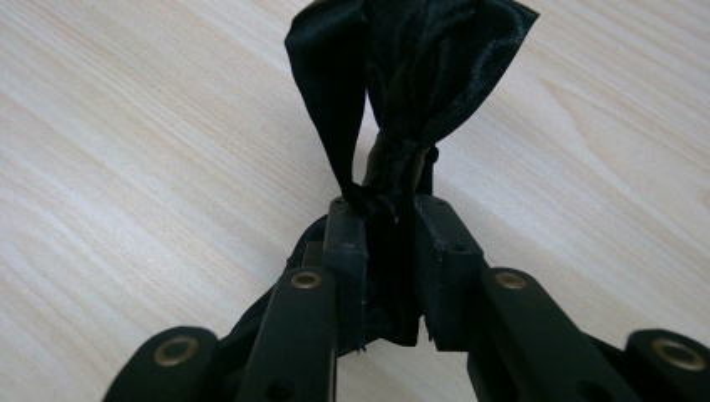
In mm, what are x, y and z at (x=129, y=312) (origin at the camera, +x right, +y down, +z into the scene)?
(-94, 47, 151)

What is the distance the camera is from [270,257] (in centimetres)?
15.6

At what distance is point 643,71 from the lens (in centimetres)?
17.8

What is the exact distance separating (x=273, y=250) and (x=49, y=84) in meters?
0.132

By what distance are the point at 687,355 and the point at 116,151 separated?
19.7cm

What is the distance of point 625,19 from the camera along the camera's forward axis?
18.3 cm

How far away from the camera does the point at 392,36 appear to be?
0.257 feet

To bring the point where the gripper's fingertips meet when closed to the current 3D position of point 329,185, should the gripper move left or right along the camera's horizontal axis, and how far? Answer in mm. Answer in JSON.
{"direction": "left", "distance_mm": 20}

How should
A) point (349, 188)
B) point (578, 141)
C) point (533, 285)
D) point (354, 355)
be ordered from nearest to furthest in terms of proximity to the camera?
point (533, 285) → point (349, 188) → point (354, 355) → point (578, 141)

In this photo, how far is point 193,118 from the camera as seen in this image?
0.548 ft

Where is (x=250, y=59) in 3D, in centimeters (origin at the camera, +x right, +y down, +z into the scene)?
(-5.0, -6.7, 17.3)

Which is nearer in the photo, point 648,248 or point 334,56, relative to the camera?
point 334,56

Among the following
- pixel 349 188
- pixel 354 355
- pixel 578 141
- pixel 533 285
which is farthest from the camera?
pixel 578 141

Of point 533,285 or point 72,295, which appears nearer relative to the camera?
point 533,285

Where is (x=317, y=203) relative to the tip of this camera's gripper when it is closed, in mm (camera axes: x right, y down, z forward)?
(-25, -5, 49)

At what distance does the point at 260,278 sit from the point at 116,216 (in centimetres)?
6.9

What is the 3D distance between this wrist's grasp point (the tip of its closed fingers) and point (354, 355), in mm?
69

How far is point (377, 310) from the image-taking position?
9.3 centimetres

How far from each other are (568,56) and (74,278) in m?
0.248

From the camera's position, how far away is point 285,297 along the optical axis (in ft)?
0.219

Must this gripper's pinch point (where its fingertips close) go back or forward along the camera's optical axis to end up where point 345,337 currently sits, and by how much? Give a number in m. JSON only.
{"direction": "back", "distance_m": 0.032}

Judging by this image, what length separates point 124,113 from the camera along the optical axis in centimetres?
16.7

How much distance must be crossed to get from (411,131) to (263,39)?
12.3cm

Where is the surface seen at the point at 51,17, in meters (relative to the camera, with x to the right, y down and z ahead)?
(-0.146, -0.088, 0.175)

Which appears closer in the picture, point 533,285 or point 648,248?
point 533,285

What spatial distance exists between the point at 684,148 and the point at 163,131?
0.243m

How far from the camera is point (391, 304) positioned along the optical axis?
93 millimetres
